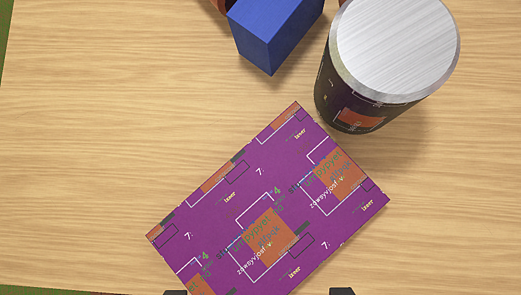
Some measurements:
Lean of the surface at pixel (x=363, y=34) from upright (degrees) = 90
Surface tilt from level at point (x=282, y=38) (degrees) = 90
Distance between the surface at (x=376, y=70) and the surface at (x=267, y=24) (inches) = 4
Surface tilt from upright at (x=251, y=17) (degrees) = 90
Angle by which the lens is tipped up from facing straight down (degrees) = 9
